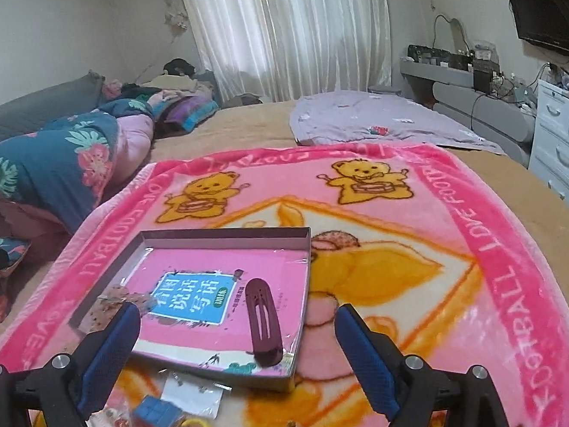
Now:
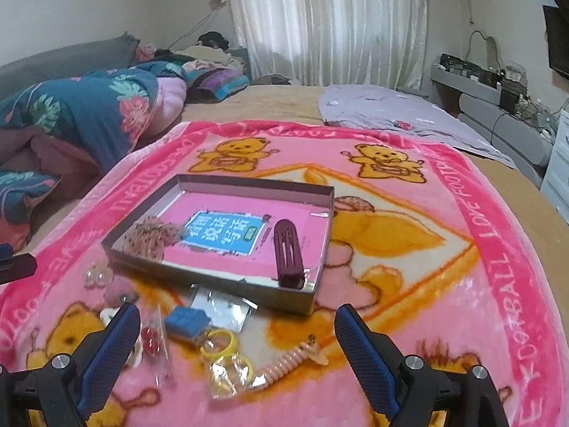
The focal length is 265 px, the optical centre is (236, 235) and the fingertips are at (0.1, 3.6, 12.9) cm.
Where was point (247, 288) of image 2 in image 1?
[219, 369]
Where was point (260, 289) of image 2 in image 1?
[233, 369]
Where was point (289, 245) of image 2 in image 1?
[264, 309]
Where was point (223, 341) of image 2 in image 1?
out of view
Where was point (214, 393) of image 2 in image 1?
out of view
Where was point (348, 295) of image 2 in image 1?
[334, 363]
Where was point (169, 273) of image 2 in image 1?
[137, 355]
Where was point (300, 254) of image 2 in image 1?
[276, 319]
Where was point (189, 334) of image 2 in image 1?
out of view
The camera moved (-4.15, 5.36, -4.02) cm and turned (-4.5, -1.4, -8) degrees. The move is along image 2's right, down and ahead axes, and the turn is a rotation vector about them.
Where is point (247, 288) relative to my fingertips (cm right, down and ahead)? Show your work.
Same point in image 1: (219, 369)
Lens distortion: too large to triangulate
Depth by eye ≈ 27.3 cm
Right of the camera = (x − centre x) × depth / focal length = (247 − 236) × 27.3 / 265 = 1.1 cm
Down from the camera = (y − centre y) × depth / focal length = (288 − 235) × 27.3 / 265 = 5.5 cm
Offset = (right, down, depth) − fingertips = (1.1, 5.5, 27.3) − (0.1, 3.6, 12.9) = (1.0, 1.9, 14.4) cm
Would the fingertips close on that exact spot? no
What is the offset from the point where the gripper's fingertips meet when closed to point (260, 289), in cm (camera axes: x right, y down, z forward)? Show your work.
Same point in image 1: (233, 369)
Lens distortion: too large to triangulate
Depth by eye ≈ 26.8 cm
Right of the camera = (x − centre x) × depth / focal length = (260 − 236) × 26.8 / 265 = 2.4 cm
Down from the camera = (y − centre y) × depth / focal length = (289 − 235) × 26.8 / 265 = 5.5 cm
Offset = (right, down, depth) − fingertips = (2.4, 5.5, 26.8) − (0.1, 3.6, 12.9) = (2.3, 1.9, 13.9) cm
Would the fingertips close on that exact spot? no
